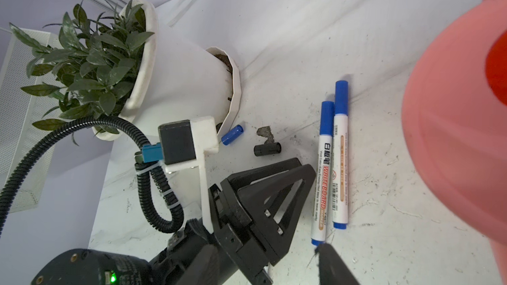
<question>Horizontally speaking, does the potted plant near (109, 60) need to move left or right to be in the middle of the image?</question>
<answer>right</answer>
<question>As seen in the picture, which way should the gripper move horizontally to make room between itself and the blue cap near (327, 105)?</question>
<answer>left</answer>
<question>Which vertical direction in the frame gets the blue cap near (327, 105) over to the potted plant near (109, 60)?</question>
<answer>up</answer>
